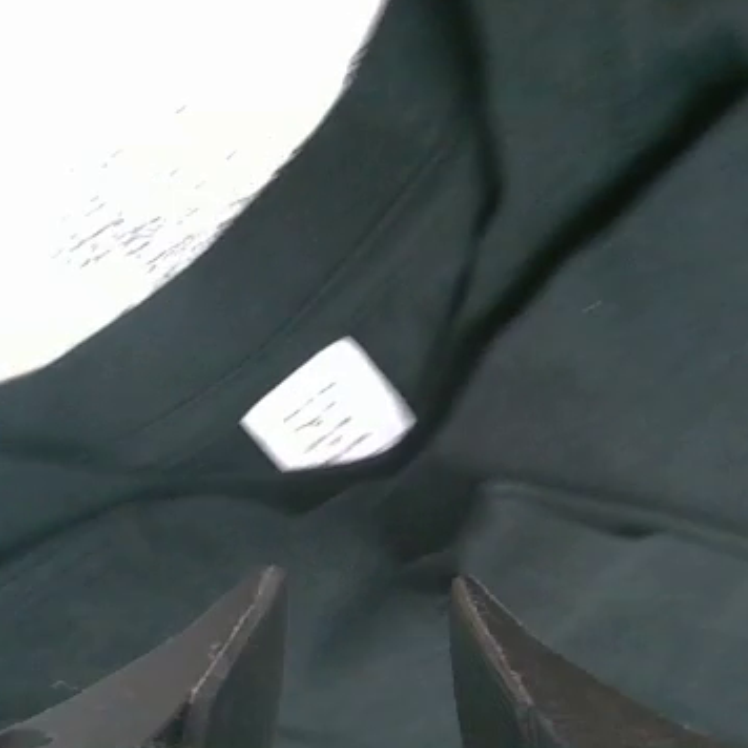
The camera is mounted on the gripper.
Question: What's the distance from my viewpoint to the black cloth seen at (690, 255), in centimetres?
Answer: 18.4 centimetres

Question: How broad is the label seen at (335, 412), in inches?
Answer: 1.3 inches

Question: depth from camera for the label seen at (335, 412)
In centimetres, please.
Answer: 19.1 centimetres

